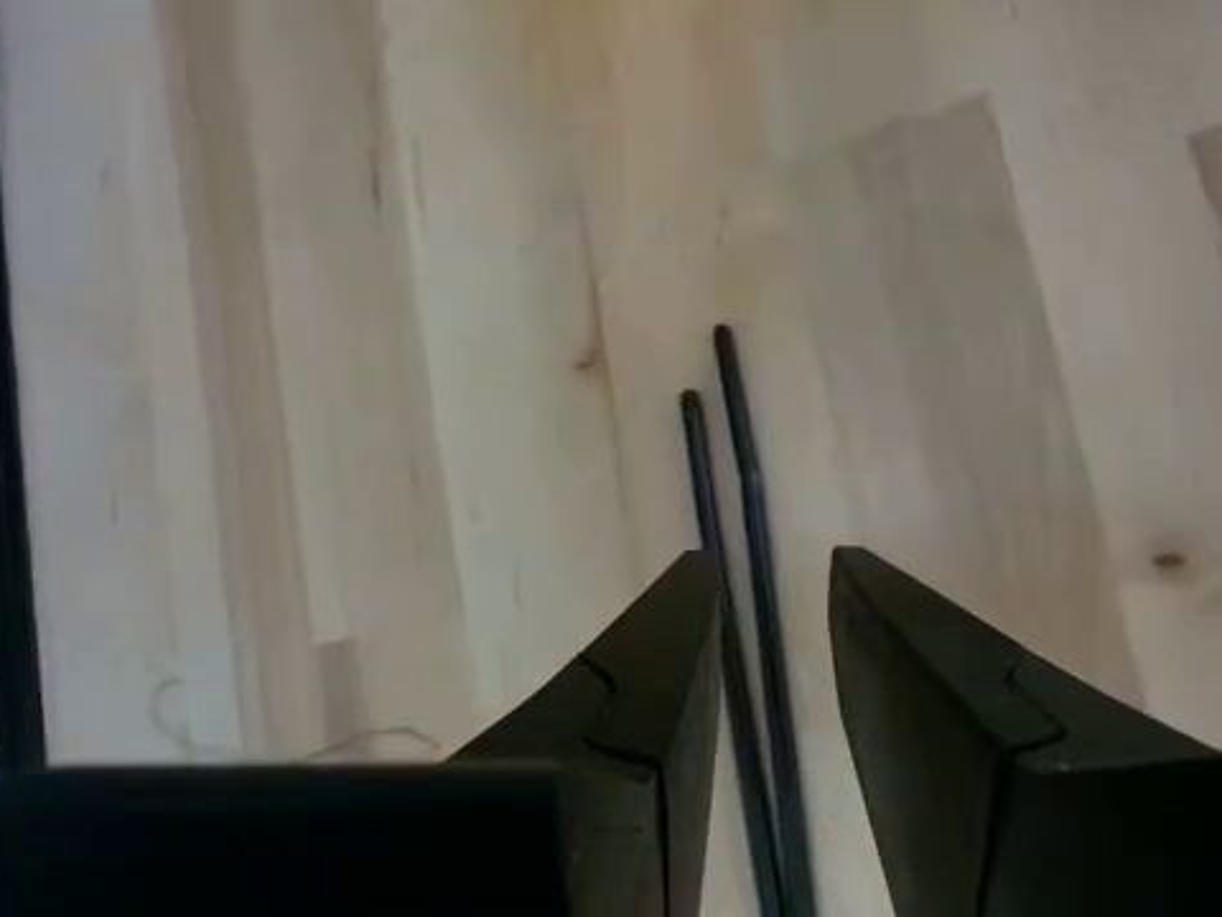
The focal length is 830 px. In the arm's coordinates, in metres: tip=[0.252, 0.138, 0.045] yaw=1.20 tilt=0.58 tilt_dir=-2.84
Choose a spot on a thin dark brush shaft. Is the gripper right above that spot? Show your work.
Thin dark brush shaft: at (757, 533)
Spot straight below the gripper: (876, 577)
Gap right in the picture: about -0.024 m
Gap up in the picture: about 0.009 m
Picture right, in the arm's axes = (cos(yaw), sin(yaw)) = (cos(1.20), sin(1.20)) = (0.362, 0.932)
Picture up, in the arm's axes = (-sin(yaw), cos(yaw)) = (-0.932, 0.362)
Move = gap right * picture right + gap up * picture up = -0.024 * (0.362, 0.932) + 0.009 * (-0.932, 0.362) = (-0.017, -0.019) m
Goal = tip + move = (0.252, 0.138) + (-0.017, -0.019) = (0.235, 0.119) m
Distance to move = sqrt((-0.017)^2 + (-0.019)^2) = 0.025 m
Lined up (within 0.02 m)? 0.025 >= 0.02, so no
